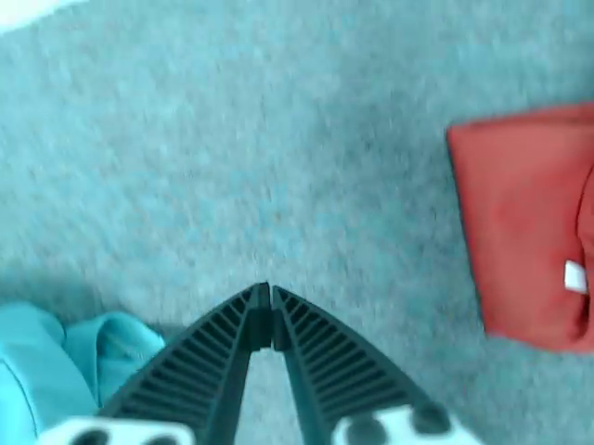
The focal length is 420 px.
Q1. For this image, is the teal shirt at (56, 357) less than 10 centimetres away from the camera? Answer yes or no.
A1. no

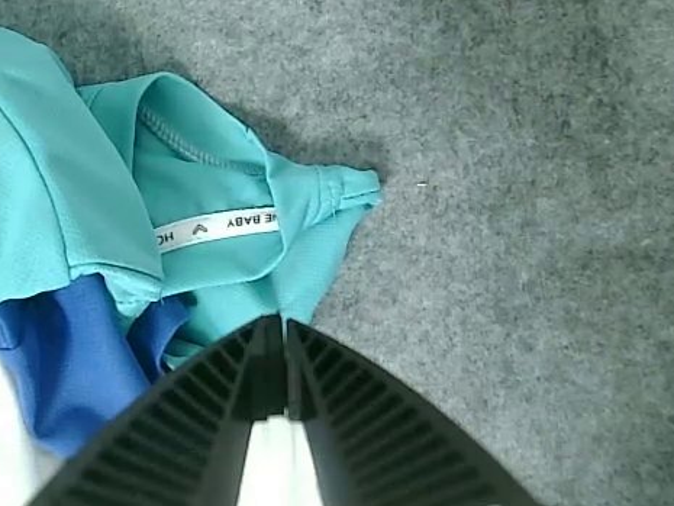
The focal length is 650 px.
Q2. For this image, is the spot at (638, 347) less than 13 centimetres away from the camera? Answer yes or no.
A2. no

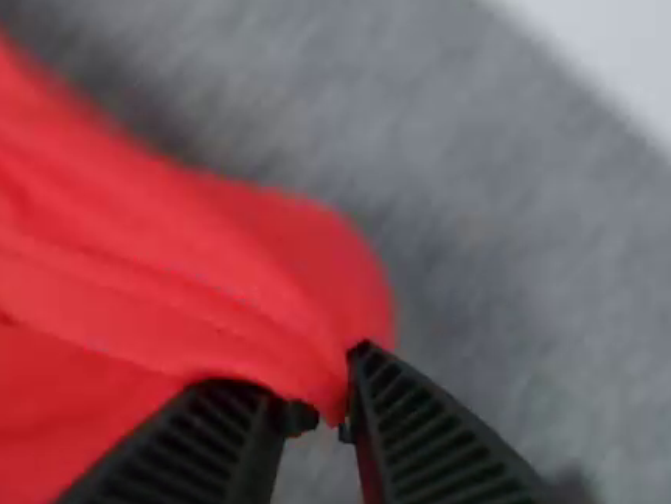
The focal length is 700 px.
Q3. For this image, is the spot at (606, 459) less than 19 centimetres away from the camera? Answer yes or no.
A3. no

